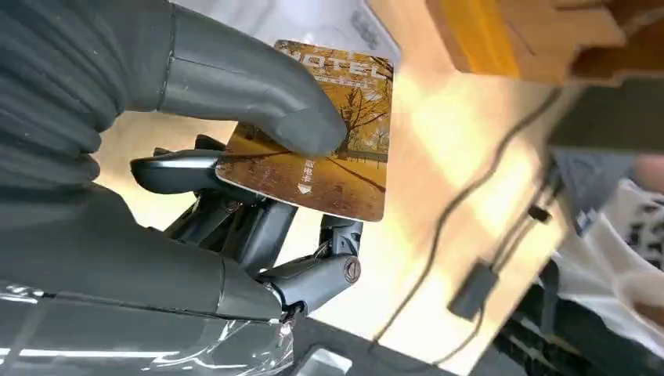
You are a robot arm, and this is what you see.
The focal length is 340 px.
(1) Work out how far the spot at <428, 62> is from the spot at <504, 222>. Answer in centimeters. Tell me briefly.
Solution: Straight line: 22.8 cm.
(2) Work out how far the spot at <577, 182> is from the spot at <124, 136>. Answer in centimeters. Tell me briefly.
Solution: Straight line: 46.0 cm.
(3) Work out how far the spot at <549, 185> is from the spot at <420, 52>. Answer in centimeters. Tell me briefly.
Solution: Straight line: 25.8 cm.
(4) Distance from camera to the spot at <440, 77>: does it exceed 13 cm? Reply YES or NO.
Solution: YES.
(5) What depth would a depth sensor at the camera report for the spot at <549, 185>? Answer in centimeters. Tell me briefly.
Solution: 38.8 cm from the camera.
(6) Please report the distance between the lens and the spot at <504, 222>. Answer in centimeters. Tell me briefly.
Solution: 38.2 cm from the camera.
